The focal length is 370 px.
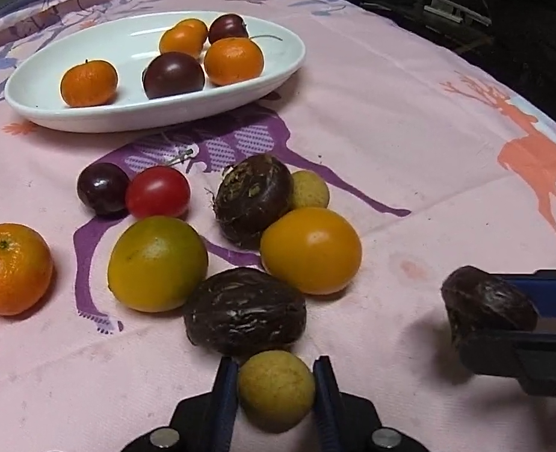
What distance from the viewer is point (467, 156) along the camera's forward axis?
244mm

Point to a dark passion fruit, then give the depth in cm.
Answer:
(245, 310), 11.3 cm

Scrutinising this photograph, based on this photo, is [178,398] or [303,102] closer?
[178,398]

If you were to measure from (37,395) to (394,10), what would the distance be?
4.189ft

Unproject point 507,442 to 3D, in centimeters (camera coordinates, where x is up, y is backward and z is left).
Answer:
(-8.0, -10.6, -9.1)

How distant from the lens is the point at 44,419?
10.3 centimetres

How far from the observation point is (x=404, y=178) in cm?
21.8

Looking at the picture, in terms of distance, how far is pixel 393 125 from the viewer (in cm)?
26.2

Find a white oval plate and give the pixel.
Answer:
(50,107)

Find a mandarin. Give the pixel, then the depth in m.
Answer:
[9,268], 0.121 m

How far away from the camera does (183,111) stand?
8.13 inches

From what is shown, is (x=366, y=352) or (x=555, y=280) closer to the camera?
(x=555, y=280)

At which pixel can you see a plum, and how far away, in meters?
(102, 188), 0.165 meters

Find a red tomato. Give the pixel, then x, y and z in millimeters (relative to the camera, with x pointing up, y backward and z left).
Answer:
[157, 191], at (17, -163, 54)

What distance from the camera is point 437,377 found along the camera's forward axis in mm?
130

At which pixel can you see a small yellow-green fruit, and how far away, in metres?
[275,390], 0.099 metres

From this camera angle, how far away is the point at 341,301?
0.152 meters

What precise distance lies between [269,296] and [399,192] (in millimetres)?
126

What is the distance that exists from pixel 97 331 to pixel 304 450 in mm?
92

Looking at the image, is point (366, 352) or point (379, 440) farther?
point (366, 352)

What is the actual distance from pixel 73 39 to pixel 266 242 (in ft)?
1.085

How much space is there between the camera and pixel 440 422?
11.6 centimetres

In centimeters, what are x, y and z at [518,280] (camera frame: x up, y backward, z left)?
(-1.7, -11.8, -9.1)
